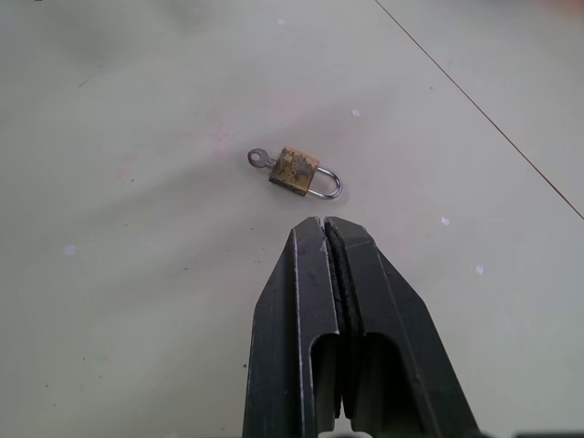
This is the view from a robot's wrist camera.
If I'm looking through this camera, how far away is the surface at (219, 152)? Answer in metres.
Approximately 0.207 metres.
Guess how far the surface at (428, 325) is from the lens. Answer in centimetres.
It's about 6.2 centimetres away.
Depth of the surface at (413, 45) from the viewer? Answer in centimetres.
It's roughly 29.6 centimetres from the lens.
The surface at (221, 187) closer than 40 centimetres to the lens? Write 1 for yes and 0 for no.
1
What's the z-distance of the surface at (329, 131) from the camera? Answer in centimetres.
It's about 23.1 centimetres away.
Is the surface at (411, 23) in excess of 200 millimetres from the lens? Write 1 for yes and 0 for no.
1
